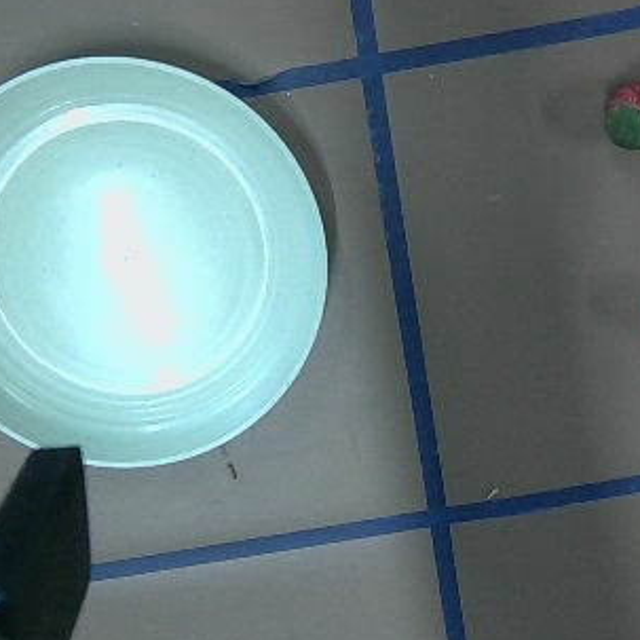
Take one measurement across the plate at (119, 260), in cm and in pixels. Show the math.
Actual size ≈ 19.6 cm
Opposite edges: (117, 58), (117, 467)
Size in pixels = 467 - 58 = 409 px
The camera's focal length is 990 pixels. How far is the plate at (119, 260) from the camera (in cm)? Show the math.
Depth = focal length * actual size / size in pixels = 990 * 19.6 / 409 = 47.4 cm
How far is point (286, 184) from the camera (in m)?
0.458
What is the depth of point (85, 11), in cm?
46.0
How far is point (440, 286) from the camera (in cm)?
48.8
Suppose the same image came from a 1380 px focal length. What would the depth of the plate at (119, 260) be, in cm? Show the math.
Depth = focal length * actual size / size in pixels = 1380 * 19.6 / 409 = 66.1 cm
